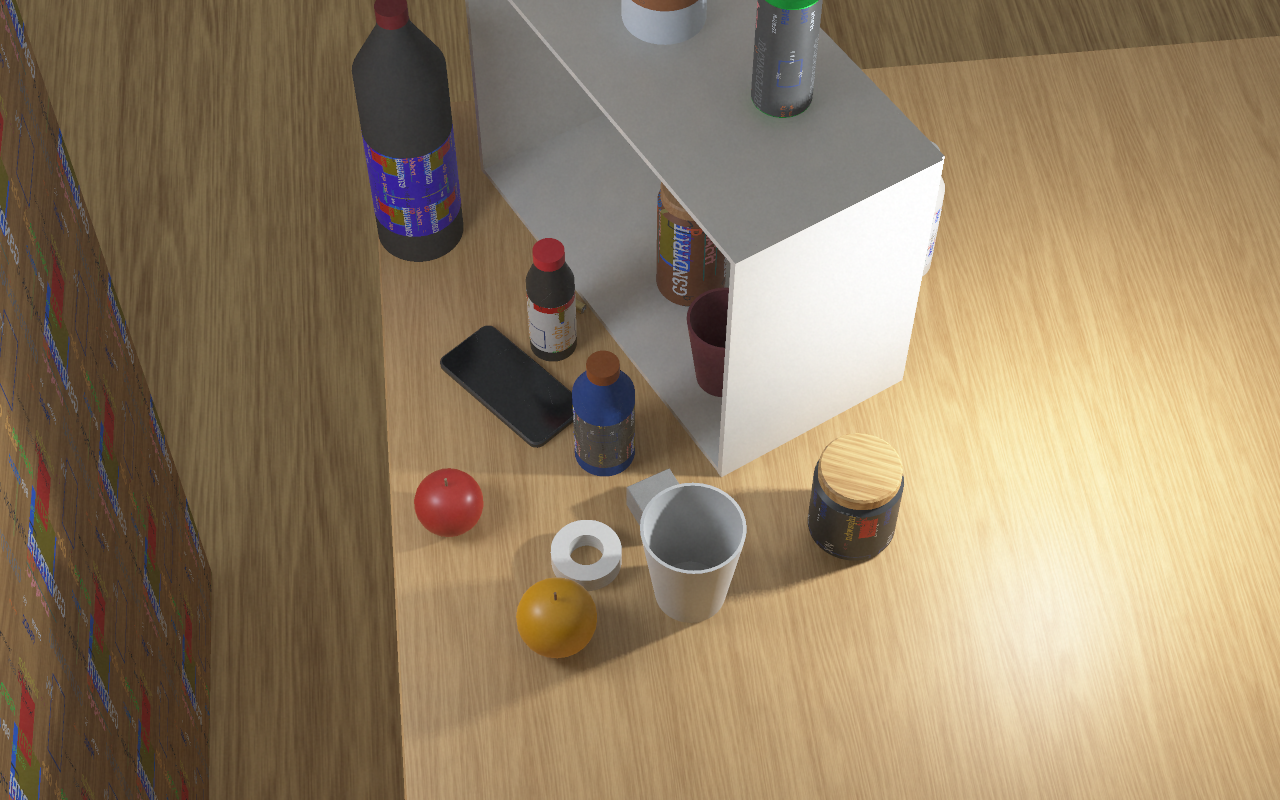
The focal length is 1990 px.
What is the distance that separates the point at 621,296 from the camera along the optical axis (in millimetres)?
1986

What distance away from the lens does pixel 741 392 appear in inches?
69.79

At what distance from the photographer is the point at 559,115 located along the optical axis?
2089 mm

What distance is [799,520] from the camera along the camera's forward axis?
1.843 metres

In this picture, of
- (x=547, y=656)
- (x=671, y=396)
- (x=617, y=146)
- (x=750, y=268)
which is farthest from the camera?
(x=617, y=146)

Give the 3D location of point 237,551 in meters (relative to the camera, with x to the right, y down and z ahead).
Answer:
(-0.591, 0.222, 2.919)

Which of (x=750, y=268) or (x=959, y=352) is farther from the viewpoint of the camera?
(x=959, y=352)

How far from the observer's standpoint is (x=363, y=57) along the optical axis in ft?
6.004

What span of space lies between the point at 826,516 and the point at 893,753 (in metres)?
0.216

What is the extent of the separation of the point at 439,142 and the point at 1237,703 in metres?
0.892

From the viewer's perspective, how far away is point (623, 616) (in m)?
1.784

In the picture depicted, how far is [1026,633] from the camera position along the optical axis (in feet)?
5.824

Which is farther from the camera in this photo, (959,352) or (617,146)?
(617,146)

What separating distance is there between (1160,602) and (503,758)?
0.606 m

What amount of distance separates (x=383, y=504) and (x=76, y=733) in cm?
104.1

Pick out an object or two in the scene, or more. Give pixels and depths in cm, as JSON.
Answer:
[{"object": "bottle", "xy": [604, 416], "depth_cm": 179.0}]

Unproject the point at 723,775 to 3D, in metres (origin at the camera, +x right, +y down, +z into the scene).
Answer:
(0.071, 0.320, 1.695)

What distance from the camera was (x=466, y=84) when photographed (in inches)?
136.45
